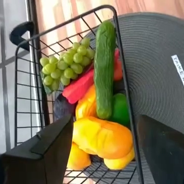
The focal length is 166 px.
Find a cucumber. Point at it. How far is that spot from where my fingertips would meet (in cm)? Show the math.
Where the fingertips would meet: pixel (109, 122), depth ~ 11.0 cm
Cucumber: pixel (104, 66), depth ~ 27.2 cm
Ahead = object depth - fingertip depth = 27.2 - 11.0 = 16.2 cm
Right of the fingertips ~ 0.8 cm
Down from the fingertips ~ -6.3 cm
Straight-line distance = sqrt(ahead**2 + right**2 + down**2) = sqrt(16.2**2 + 0.8**2 + (-6.3)**2) = 17.4 cm
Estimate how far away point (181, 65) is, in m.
0.30
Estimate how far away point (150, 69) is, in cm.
32.7
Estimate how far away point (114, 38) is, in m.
0.27
